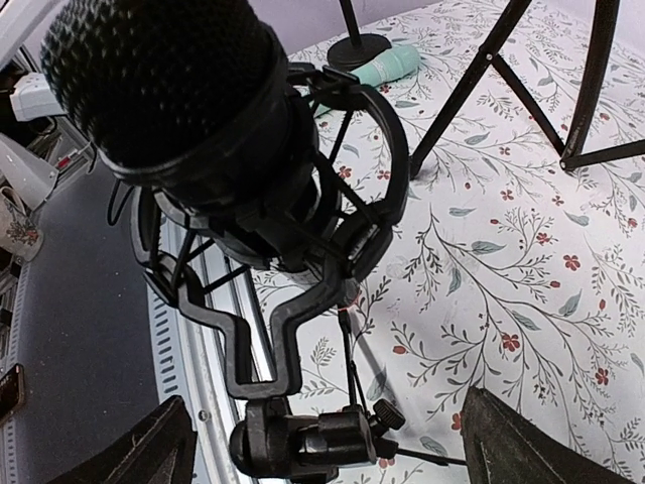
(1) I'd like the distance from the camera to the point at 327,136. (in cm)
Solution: 42.1
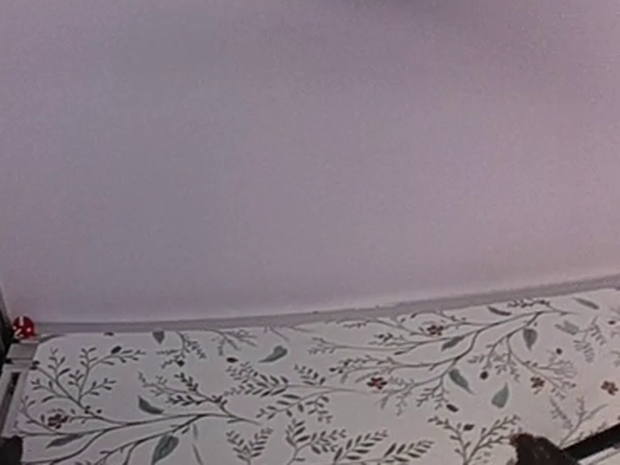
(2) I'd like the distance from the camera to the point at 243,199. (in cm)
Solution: 49.1
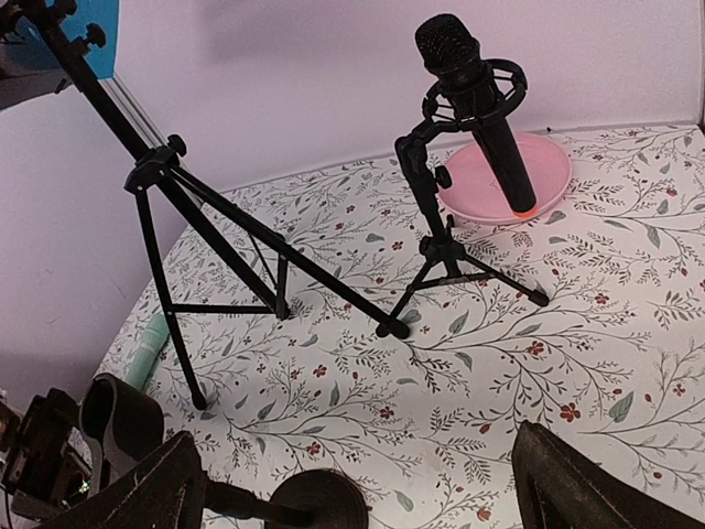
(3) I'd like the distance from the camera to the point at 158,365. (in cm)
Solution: 57.2
